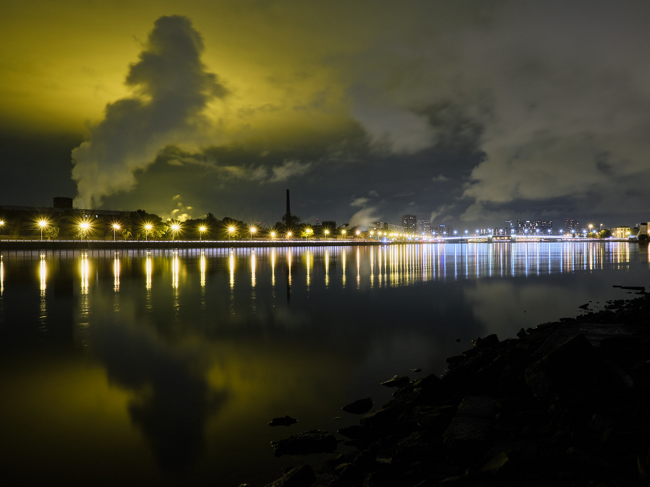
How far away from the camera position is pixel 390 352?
1066cm

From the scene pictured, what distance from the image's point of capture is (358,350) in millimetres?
10859

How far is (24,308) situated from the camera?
659 inches

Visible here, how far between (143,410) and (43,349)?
5.68 metres

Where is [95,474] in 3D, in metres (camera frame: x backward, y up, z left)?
(-5.31, -3.11, 3.07)

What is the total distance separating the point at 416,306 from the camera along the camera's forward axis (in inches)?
695

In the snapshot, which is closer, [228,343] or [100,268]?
[228,343]

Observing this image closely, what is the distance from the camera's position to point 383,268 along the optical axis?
40.3 meters

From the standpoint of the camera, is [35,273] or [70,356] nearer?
[70,356]

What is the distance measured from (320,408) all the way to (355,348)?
3.99 metres

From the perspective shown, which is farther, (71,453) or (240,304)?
(240,304)

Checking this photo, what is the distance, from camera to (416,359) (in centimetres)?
1004

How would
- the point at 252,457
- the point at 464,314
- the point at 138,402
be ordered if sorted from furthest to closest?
the point at 464,314 > the point at 138,402 > the point at 252,457

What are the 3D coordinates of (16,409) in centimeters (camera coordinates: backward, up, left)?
(-714, -297, 550)

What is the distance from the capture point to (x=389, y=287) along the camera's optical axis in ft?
80.0

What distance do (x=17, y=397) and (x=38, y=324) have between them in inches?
291

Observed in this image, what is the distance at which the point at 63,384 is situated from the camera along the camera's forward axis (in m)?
8.30

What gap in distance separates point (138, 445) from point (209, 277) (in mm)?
25212

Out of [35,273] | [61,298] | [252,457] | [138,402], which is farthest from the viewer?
[35,273]

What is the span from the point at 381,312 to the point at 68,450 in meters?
12.2

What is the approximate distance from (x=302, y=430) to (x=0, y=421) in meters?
5.03

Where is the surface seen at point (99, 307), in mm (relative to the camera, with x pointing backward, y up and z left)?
(-17012, -2775, 9684)

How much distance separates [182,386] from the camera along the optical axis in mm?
8219
